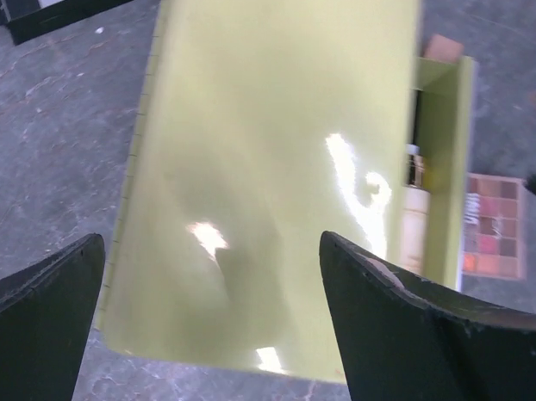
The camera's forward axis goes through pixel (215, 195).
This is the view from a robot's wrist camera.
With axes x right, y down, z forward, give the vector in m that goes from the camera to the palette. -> (0.281, 0.001, 0.370)
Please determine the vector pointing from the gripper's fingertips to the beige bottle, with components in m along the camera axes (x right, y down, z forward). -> (0.172, 0.001, 0.173)
